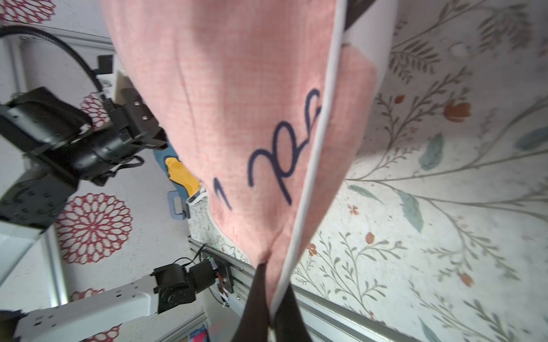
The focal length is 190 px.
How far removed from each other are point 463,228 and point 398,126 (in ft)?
0.238

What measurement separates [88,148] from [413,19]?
14.85 inches

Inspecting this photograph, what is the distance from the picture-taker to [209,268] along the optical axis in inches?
19.42

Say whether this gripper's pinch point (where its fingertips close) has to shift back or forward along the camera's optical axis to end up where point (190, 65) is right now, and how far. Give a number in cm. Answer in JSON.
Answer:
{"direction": "back", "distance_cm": 2.3}

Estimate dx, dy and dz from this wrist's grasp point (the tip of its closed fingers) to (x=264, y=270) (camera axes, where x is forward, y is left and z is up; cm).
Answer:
(-0.7, 0.4, 0.7)

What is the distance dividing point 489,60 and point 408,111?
0.136 feet

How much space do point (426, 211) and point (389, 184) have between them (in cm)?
2.8

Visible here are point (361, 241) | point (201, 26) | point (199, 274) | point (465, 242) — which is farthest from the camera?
point (199, 274)

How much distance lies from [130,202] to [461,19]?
0.869 metres

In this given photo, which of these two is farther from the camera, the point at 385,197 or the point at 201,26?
the point at 385,197

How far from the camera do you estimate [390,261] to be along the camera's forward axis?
6.31 inches

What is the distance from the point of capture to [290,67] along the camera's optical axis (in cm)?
7.3

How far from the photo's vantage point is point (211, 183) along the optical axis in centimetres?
9.1

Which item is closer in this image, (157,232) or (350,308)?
(350,308)

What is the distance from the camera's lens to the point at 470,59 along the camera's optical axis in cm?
10.6

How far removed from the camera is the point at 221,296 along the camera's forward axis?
549 mm

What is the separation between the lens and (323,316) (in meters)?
0.235

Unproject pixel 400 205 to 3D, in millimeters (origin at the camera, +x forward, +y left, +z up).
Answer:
(147, -99, -27)

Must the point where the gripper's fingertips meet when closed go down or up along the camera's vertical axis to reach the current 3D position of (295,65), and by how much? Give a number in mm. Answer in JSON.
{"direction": "up", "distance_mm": 87}

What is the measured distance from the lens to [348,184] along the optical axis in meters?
0.178

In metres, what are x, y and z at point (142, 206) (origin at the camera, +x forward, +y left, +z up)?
(0.710, 0.478, -0.132)

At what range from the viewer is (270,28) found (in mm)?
71

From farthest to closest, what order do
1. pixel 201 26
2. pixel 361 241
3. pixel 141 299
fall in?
pixel 141 299
pixel 361 241
pixel 201 26

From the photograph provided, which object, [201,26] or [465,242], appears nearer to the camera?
[201,26]

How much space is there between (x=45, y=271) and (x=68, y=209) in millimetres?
160

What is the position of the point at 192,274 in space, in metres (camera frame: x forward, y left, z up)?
(0.471, 0.195, -0.244)

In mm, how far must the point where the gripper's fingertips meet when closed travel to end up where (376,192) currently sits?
112
